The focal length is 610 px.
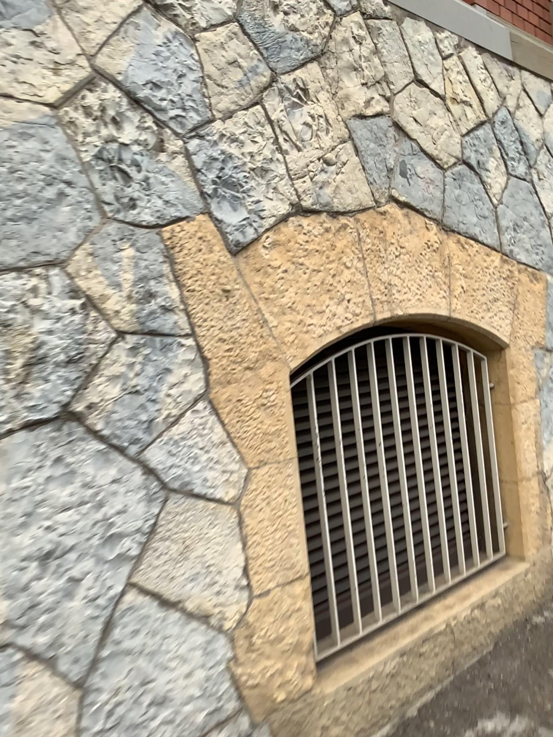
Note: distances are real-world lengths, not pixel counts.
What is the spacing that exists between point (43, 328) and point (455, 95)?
6.73 feet

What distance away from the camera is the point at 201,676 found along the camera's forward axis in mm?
1570

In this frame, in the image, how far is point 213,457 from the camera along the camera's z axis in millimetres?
1641

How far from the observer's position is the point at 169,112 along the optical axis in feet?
5.32

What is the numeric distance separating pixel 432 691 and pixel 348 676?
42cm

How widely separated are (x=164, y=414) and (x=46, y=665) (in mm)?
610

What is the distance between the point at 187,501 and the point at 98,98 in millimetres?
1031

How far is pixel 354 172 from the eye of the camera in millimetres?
2111

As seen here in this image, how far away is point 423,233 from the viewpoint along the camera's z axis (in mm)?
2377

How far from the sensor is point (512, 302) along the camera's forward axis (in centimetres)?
279

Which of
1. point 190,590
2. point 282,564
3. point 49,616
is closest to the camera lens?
point 49,616

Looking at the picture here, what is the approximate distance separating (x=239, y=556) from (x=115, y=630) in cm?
39

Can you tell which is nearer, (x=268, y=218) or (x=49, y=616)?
(x=49, y=616)

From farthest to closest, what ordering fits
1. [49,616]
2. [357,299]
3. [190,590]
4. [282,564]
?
1. [357,299]
2. [282,564]
3. [190,590]
4. [49,616]

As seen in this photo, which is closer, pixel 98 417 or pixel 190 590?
pixel 98 417

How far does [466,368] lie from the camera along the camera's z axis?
2.59 meters

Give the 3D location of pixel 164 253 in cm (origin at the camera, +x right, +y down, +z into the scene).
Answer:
(-29, -28, 158)

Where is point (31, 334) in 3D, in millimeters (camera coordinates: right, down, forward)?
(-538, -59, 1351)

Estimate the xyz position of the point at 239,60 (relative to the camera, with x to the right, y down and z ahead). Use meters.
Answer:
(-0.11, -0.88, 1.80)

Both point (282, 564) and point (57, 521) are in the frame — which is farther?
point (282, 564)

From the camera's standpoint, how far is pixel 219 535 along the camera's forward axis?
65.0 inches

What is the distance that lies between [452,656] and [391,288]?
1.42 metres

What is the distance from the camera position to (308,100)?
2.00 m
